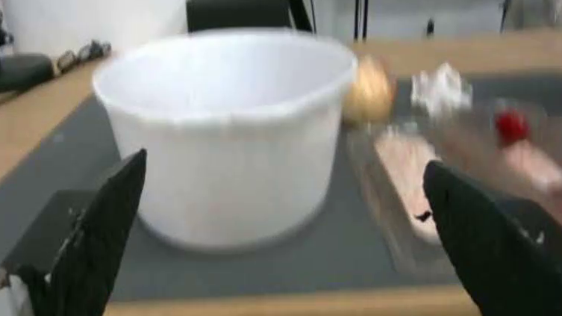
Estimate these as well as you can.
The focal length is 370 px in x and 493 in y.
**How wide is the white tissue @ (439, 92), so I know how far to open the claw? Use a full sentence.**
To fit around the white tissue @ (439, 92), the fingers should spread 0.056 m.

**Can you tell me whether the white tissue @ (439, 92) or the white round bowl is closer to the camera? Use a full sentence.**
Measured from the camera, the closer of the white tissue @ (439, 92) and the white round bowl is the white round bowl.

